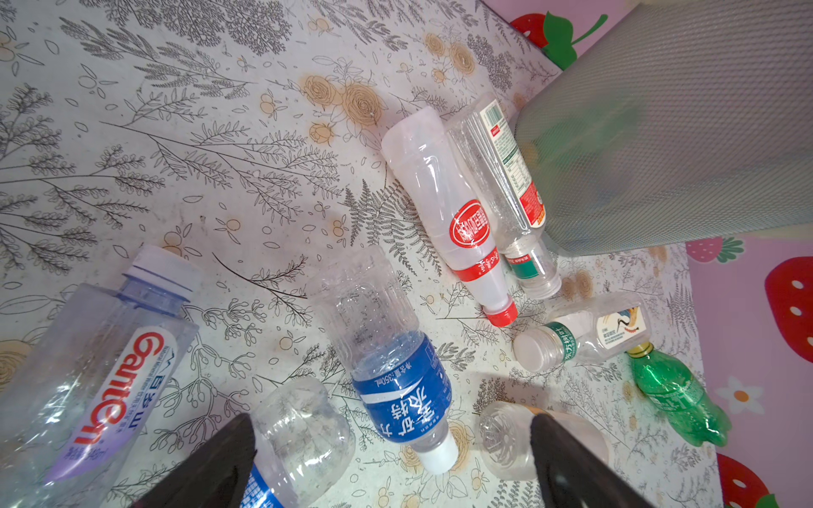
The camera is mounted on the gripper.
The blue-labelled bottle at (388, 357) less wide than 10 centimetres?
yes
